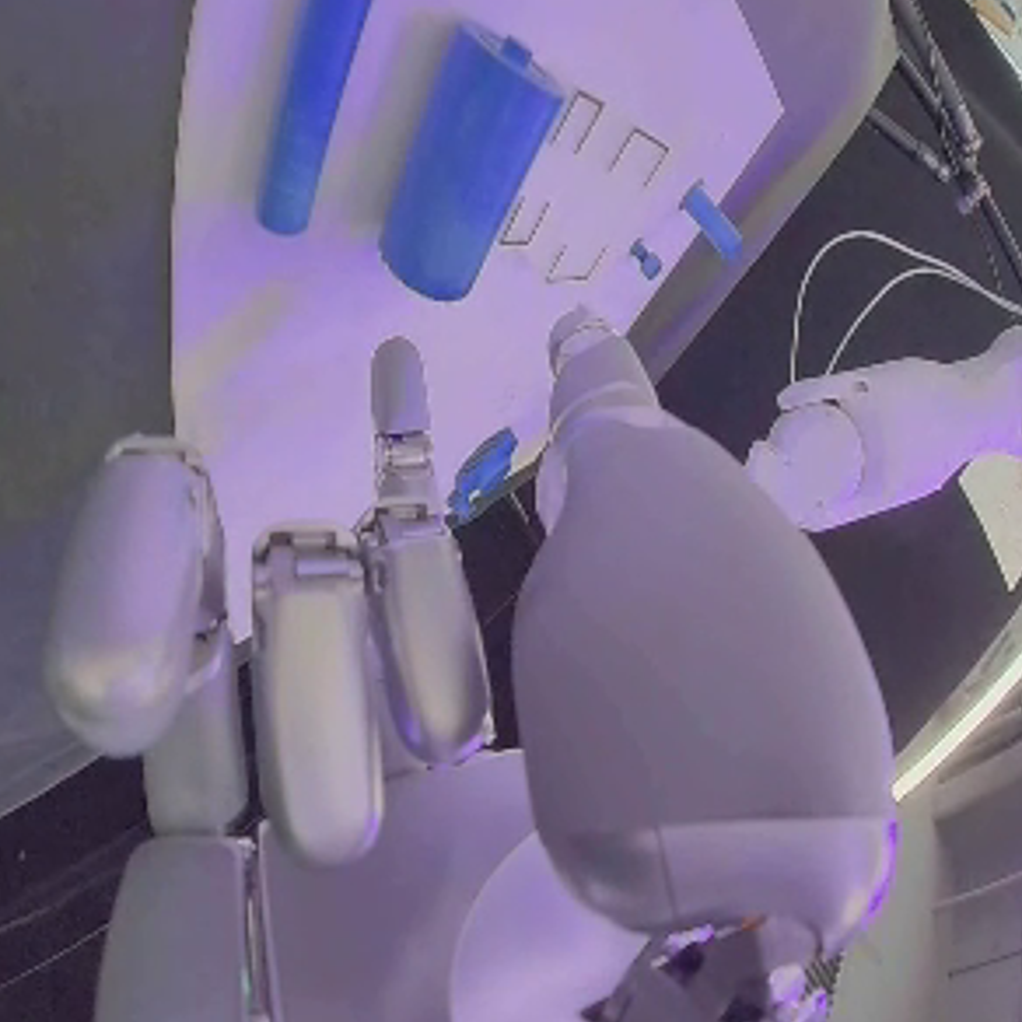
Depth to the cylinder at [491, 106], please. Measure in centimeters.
The distance from the camera to the cylinder at [491, 106] is 10.0 centimeters.

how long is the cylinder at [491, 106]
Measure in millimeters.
The real-world length of the cylinder at [491, 106] comes to approximately 62 millimeters.

